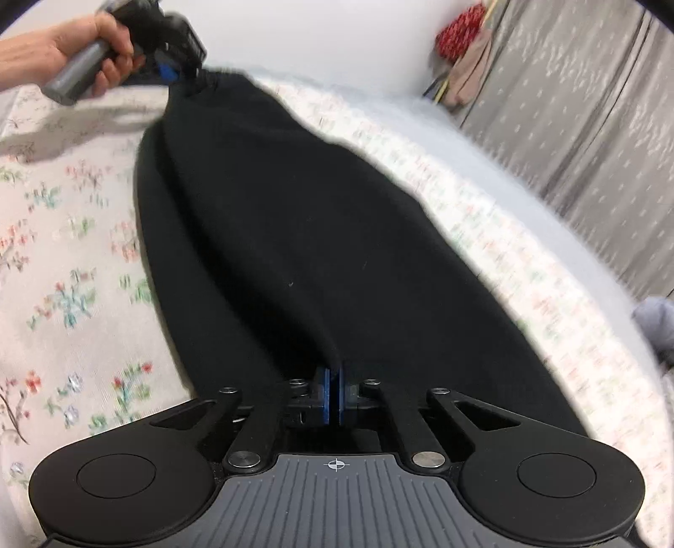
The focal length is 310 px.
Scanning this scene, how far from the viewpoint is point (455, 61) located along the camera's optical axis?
5.797ft

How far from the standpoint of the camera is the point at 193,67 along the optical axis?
263 millimetres

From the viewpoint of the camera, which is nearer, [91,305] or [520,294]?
[91,305]

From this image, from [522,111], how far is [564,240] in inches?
63.40

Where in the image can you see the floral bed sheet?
(63,261)

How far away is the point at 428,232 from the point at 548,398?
16.6cm

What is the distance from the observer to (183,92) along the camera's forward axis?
0.916ft

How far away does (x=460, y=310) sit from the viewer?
0.20m

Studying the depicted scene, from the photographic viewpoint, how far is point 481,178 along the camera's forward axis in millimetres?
668

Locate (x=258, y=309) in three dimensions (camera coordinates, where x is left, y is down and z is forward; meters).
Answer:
(0.038, 0.008, 0.145)

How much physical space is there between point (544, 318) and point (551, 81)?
2206mm

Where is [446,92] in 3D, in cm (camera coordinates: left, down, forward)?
(-78.7, -147.4, 192.4)

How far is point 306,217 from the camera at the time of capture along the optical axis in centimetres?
20.5

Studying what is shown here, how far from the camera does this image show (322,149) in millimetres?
295

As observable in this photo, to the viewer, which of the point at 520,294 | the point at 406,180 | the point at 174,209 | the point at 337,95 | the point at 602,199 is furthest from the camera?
the point at 602,199

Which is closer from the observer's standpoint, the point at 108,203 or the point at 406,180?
the point at 108,203

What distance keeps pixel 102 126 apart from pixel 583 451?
0.41m

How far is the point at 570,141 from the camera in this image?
4.975ft
